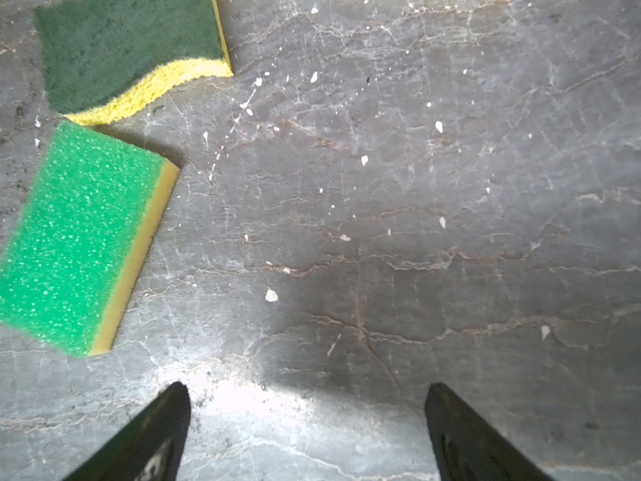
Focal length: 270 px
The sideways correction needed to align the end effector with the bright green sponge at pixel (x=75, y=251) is 13.0 cm to the left.
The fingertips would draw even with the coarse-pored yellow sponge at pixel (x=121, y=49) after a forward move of 13.2 cm.
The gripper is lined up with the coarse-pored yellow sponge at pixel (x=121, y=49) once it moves 11.0 cm to the left and 11.1 cm up.
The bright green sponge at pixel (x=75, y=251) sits 15.3 cm from the camera.
